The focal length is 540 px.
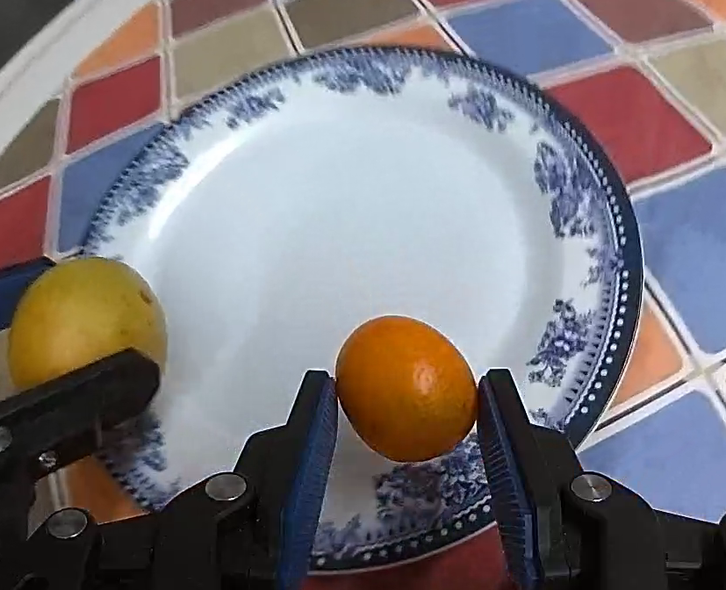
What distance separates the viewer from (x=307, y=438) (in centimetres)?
9.8

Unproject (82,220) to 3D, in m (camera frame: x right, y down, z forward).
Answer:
(-0.141, -0.034, 0.244)

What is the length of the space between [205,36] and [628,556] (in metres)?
0.342

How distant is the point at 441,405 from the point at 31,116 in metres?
0.343

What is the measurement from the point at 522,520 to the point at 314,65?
226 mm

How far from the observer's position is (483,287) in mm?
180

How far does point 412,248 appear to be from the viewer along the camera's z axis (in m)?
0.194

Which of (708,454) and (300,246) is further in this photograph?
(300,246)

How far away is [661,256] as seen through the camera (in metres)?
0.176

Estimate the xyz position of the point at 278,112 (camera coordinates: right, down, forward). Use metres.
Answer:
(-0.040, -0.083, 0.239)

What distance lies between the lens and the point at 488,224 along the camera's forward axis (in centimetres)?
19.2

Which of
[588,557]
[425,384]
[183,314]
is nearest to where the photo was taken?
[588,557]

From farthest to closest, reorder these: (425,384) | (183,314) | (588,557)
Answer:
(183,314), (425,384), (588,557)

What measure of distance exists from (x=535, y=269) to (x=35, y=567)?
16.5 centimetres

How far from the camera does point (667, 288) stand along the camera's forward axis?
0.170 meters

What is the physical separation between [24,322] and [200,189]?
114 mm

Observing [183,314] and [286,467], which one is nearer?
[286,467]

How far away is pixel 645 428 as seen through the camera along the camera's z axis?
150 millimetres

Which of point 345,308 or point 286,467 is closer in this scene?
point 286,467

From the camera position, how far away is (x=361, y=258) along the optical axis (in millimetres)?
197

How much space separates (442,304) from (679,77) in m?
0.171

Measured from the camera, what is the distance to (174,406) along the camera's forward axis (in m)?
0.179

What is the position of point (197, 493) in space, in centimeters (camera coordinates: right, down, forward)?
(-2.7, 3.3, 8.2)
